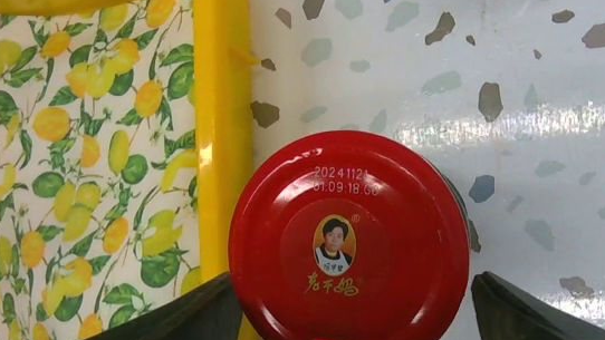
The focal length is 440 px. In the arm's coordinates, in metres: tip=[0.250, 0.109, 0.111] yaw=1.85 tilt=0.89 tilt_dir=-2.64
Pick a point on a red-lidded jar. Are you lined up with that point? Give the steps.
Red-lidded jar: at (349, 254)
Where the gripper would land if it went straight down: (356, 280)
Offset right in the picture ≈ 0.008 m
Offset up in the picture ≈ 0.011 m
Picture right, in the arm's axes = (cos(yaw), sin(yaw)) = (cos(1.85), sin(1.85)) = (-0.276, 0.961)
Picture up, in the arm's axes = (-sin(yaw), cos(yaw)) = (-0.961, -0.276)
Move = offset right × picture right + offset up × picture up = 0.008 × (-0.276, 0.961) + 0.011 × (-0.961, -0.276) = (-0.013, 0.005) m
Target = tip + move = (0.250, 0.109) + (-0.013, 0.005) = (0.237, 0.114) m
Length of the move = √((-0.013)² + 0.005²) = 0.014 m
Lined up (within 0.02 m)? 0.014 < 0.02, so yes
